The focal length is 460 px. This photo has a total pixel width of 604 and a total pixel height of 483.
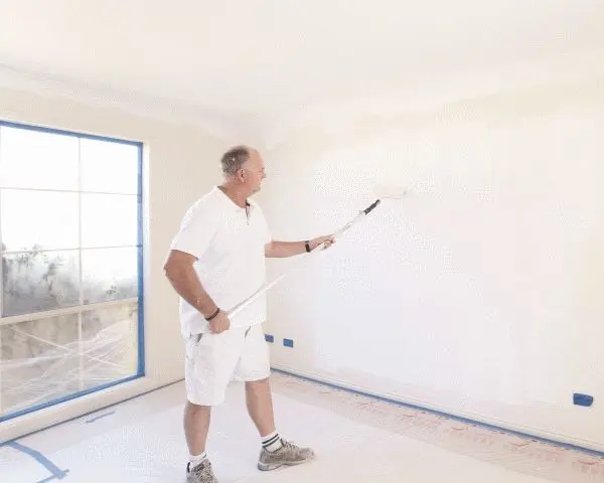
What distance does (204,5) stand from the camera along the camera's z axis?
1712mm

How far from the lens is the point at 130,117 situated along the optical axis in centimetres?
306

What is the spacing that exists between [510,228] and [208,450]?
2.00m

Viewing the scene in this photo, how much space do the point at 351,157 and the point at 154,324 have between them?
71.8 inches

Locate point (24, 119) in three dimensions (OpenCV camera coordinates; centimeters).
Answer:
(-153, -67, 256)

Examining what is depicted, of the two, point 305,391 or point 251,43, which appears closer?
point 251,43

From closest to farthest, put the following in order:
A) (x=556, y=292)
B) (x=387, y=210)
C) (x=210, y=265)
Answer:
(x=210, y=265) → (x=556, y=292) → (x=387, y=210)

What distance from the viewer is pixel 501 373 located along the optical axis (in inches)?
103

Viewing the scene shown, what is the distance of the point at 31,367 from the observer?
3.18 meters

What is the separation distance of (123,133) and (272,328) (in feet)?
6.12

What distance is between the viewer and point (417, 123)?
2881 mm

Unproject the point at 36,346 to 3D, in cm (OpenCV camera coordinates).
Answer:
(-178, 70, 311)

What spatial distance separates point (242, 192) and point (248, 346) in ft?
2.24

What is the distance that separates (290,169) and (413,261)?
48.3 inches

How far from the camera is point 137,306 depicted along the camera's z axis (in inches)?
131

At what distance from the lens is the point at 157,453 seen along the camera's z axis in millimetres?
2363

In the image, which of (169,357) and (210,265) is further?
(169,357)

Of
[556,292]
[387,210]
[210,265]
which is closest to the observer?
[210,265]

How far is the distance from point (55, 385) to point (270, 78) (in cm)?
248

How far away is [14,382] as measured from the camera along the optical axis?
3.11m

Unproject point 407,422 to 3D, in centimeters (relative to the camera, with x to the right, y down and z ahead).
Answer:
(62, 107, 275)

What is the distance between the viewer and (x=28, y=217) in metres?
2.85

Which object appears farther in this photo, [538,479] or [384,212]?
[384,212]
